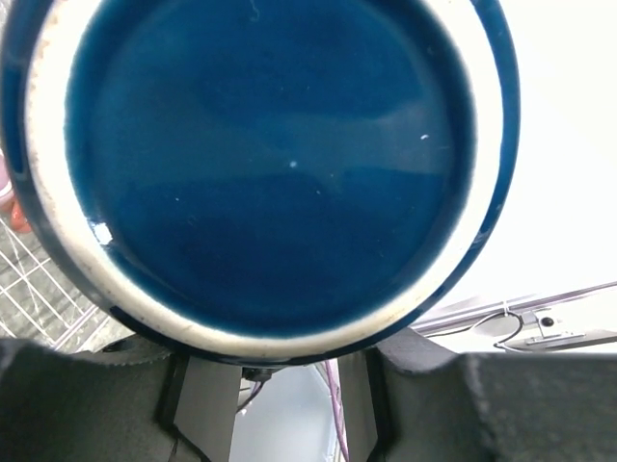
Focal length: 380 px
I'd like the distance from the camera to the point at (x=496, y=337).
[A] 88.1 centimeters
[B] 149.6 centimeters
A
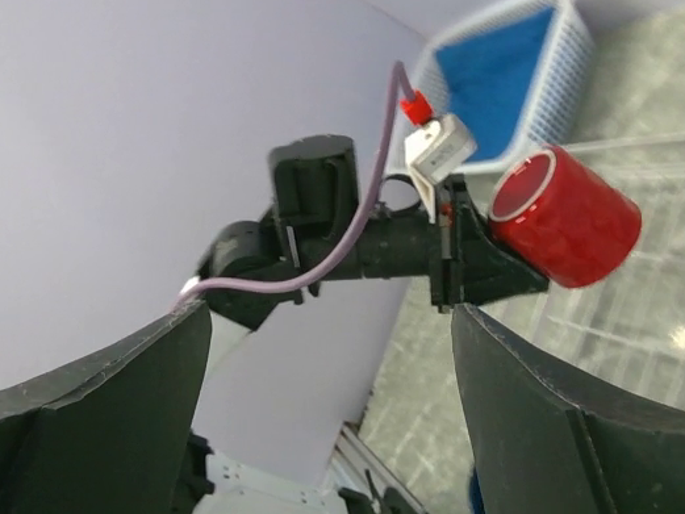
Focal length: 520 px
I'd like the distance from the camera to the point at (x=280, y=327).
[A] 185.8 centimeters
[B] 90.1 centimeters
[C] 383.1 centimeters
B
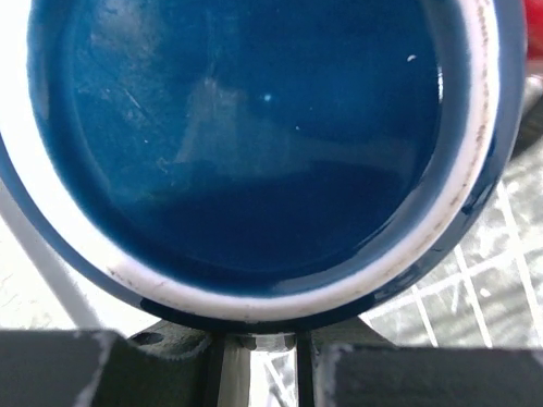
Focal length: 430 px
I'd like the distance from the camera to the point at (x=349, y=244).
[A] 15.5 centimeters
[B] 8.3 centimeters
B
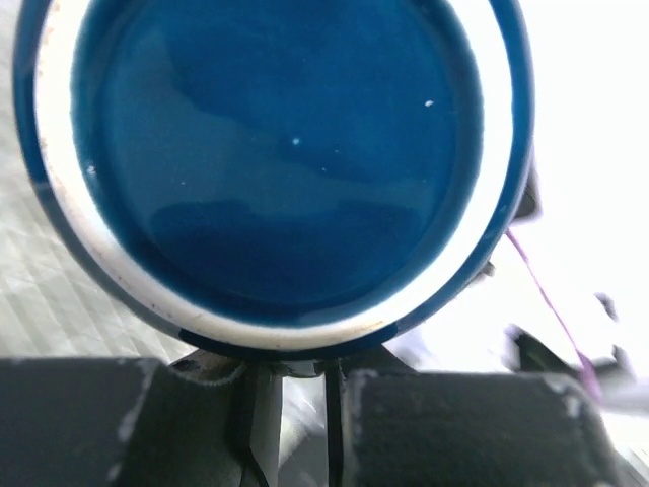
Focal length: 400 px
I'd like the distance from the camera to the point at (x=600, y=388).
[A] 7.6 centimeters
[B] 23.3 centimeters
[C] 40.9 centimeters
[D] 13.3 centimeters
C
